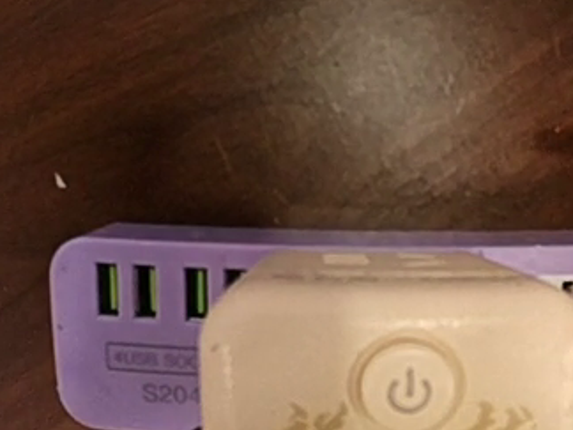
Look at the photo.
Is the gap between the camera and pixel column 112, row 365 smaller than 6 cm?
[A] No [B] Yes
[A] No
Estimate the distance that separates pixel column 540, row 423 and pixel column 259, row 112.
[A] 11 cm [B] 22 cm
[A] 11 cm
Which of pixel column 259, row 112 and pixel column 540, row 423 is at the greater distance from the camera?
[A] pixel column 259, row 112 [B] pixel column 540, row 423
[A] pixel column 259, row 112
